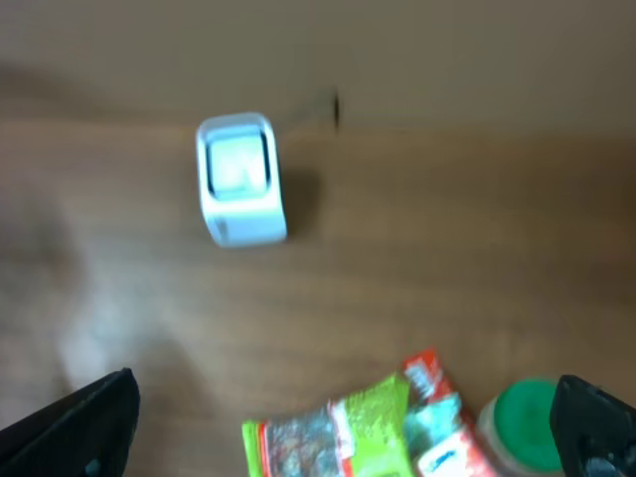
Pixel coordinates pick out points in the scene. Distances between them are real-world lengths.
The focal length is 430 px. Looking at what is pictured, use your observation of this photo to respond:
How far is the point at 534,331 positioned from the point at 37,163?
2.250 ft

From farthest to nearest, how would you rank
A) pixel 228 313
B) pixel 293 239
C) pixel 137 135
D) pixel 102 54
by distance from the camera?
pixel 137 135, pixel 102 54, pixel 293 239, pixel 228 313

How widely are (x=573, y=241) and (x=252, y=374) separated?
386mm

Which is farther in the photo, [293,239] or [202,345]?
[293,239]

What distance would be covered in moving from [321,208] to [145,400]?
0.934ft

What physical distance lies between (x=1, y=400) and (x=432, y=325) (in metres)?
0.450

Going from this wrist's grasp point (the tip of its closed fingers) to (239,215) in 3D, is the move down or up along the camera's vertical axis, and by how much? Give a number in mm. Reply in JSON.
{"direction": "up", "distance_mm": 60}

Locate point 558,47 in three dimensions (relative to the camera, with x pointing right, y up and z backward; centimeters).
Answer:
(26.9, 21.4, -46.0)

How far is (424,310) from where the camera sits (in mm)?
455

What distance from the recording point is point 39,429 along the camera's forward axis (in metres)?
0.070

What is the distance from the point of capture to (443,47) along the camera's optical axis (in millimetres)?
480

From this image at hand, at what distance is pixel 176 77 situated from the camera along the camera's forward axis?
57.7 centimetres

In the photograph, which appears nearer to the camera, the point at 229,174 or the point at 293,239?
the point at 229,174

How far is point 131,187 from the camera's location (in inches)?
23.23

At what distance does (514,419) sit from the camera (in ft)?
1.036

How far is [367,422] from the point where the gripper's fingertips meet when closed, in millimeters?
283

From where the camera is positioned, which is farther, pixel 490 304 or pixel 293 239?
pixel 293 239

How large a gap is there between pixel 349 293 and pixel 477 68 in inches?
12.07

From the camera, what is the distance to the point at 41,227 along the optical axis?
571mm

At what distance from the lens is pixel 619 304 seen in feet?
1.422

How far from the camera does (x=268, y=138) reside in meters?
0.492

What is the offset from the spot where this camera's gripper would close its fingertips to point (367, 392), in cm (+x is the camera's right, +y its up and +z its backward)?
(3.8, -10.0, -27.8)

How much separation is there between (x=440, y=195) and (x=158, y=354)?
373 mm

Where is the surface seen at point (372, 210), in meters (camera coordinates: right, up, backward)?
(0.069, 0.035, -0.528)

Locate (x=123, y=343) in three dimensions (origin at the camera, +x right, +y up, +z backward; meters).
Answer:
(-0.208, -0.113, -0.475)

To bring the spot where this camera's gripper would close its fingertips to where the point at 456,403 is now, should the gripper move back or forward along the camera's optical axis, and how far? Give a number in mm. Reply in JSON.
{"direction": "forward", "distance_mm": 282}

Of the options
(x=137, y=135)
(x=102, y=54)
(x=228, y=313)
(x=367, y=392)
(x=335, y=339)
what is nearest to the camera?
(x=367, y=392)
